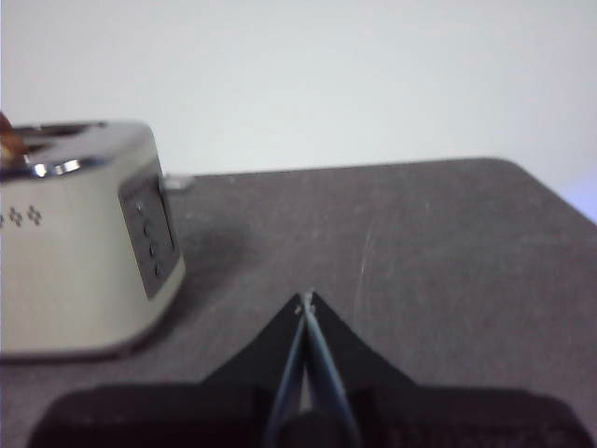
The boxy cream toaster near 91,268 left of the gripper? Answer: Yes.
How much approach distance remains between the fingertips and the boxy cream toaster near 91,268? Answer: Estimated 183 mm.
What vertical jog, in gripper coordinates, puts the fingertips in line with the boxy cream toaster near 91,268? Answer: You'd move 76 mm down.
